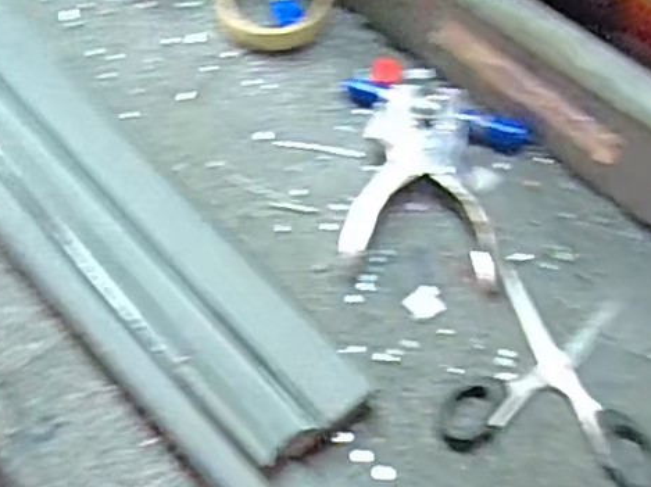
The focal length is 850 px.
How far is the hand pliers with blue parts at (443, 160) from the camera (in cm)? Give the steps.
Edge pixels: (391, 57), (347, 260)
Physical size: about 14.6 cm
Apparent size = sqrt((391 - 347)^2 + (260 - 57)^2) = 208 px
Depth = focal length * physical size / apparent size = 850 * 14.6 / 208 = 59.7 cm
